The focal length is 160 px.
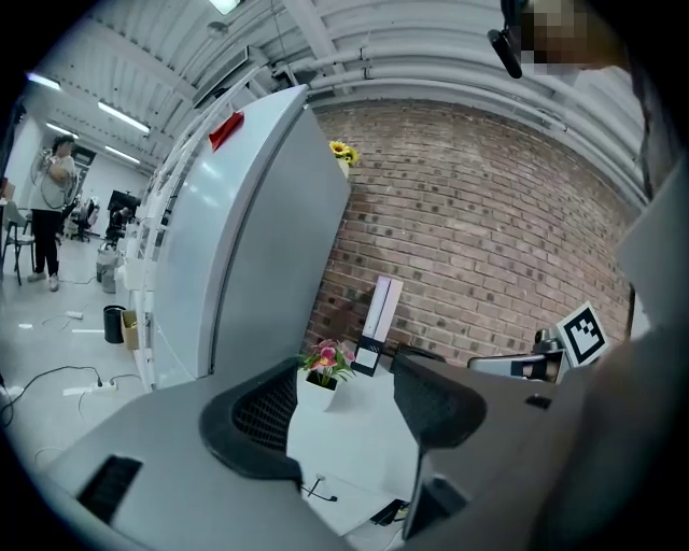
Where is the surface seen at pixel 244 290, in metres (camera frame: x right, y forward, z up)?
(-0.263, 0.391, -0.038)

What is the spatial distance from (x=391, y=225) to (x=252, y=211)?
64.5 centimetres

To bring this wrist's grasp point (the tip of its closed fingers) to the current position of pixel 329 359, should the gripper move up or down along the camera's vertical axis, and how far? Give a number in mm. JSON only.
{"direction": "down", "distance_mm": 111}

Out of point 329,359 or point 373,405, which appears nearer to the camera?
point 329,359

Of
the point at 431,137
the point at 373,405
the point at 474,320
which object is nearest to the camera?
the point at 373,405

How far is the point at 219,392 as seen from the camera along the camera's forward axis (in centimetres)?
34.6

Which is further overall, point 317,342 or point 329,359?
point 317,342

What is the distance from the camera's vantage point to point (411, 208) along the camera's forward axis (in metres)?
0.762

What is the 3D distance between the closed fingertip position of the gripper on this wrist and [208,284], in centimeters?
34.4

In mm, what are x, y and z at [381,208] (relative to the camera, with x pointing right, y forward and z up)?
(198, 814, 359)

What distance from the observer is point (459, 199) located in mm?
684

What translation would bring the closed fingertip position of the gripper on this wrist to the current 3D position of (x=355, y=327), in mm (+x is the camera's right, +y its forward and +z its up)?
(49, 669, -204)

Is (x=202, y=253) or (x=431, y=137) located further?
(x=431, y=137)

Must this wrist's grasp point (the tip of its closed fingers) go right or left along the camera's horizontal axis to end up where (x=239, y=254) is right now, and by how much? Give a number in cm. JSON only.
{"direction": "left", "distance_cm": 26.0}

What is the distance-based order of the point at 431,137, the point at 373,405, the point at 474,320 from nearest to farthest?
the point at 373,405 → the point at 474,320 → the point at 431,137

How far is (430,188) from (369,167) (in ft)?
1.244

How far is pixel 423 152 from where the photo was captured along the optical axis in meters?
0.768

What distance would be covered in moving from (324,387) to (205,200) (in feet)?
1.810

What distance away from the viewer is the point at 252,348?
18.08 inches

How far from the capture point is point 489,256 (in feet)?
2.013

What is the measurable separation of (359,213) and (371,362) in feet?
2.362

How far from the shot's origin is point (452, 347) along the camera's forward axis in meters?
0.625

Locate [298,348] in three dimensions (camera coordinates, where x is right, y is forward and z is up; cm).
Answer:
(-22.6, 75.3, -36.2)

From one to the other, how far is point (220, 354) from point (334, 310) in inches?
21.86

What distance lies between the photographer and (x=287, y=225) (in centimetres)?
47.5

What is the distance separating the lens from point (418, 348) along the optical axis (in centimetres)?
66.0

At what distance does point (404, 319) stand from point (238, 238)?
0.710 metres
